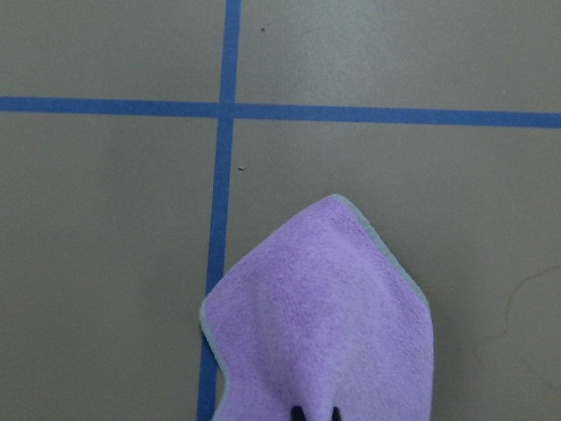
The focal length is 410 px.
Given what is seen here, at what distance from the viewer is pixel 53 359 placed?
0.775 feet

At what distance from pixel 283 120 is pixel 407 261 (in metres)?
0.12

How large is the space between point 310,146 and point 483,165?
0.11m

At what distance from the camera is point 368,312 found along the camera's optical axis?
0.21 metres

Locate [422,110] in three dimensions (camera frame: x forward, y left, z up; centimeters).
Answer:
(26.0, -9.1, 6.3)

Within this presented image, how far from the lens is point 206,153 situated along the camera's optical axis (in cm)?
25.6

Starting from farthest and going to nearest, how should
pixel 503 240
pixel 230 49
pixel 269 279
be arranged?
pixel 230 49, pixel 503 240, pixel 269 279

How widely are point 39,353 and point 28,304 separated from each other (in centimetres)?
2.9

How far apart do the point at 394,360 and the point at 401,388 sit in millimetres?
14

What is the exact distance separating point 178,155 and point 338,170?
0.10m

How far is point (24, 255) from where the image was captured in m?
0.25

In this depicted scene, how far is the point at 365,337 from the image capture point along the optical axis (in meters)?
0.21

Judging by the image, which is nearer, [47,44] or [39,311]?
[39,311]

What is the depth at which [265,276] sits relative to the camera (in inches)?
8.82

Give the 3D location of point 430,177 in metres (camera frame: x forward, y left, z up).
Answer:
(0.253, -0.093, 0.020)

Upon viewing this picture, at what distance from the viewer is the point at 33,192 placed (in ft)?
0.83

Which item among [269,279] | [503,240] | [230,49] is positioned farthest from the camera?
[230,49]

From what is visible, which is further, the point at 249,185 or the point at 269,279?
the point at 249,185

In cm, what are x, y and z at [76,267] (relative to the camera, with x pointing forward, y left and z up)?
(24.4, 12.4, -3.5)

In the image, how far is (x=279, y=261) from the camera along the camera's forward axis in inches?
8.84

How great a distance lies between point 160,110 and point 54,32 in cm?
9.3

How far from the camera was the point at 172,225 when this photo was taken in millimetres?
248
